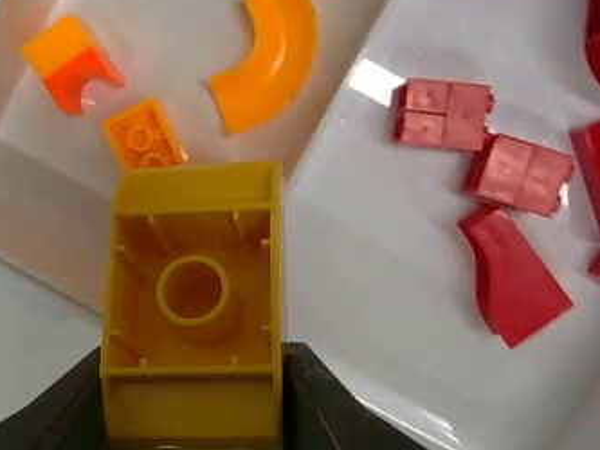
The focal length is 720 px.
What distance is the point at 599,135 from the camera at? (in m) Estimated at 0.189 m.
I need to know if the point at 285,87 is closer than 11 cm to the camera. no
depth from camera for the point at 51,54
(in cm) Approximately 17.4 cm.
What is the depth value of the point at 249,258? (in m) 0.136 m or so.
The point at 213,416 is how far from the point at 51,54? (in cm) ~10.5 cm
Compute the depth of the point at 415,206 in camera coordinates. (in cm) 19.6 cm or so.
